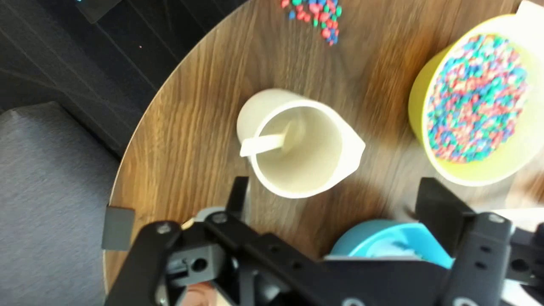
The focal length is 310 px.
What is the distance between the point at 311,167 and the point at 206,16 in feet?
3.585

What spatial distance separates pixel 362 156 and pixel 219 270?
28.9 centimetres

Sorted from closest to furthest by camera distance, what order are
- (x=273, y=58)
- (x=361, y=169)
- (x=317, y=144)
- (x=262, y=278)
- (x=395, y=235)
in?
(x=262, y=278)
(x=317, y=144)
(x=273, y=58)
(x=361, y=169)
(x=395, y=235)

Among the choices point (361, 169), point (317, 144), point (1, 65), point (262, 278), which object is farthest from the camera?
point (1, 65)

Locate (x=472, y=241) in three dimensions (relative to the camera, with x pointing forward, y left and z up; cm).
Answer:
(9.4, -6.0, -2.6)

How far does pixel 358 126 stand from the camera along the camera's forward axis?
36.0 cm

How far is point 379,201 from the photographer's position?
0.399m

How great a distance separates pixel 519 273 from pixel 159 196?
0.979 ft

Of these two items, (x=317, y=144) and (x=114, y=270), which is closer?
(x=317, y=144)

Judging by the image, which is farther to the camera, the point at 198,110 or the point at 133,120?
the point at 133,120

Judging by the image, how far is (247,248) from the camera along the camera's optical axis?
91mm

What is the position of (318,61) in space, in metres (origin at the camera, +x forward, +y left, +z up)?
(0.328, -0.046, 0.098)

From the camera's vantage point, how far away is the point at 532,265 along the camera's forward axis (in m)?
0.111

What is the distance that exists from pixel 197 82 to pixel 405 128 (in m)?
0.247

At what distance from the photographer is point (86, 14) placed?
1014mm

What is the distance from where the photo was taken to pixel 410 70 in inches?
14.08

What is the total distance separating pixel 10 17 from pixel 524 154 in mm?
1424

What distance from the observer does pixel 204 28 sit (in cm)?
119.8

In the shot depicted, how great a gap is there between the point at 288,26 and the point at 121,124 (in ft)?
3.619

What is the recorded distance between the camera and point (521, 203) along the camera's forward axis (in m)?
0.470

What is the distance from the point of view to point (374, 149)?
1.230ft

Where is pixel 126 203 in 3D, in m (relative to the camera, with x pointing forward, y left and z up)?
(0.320, 0.152, -0.050)
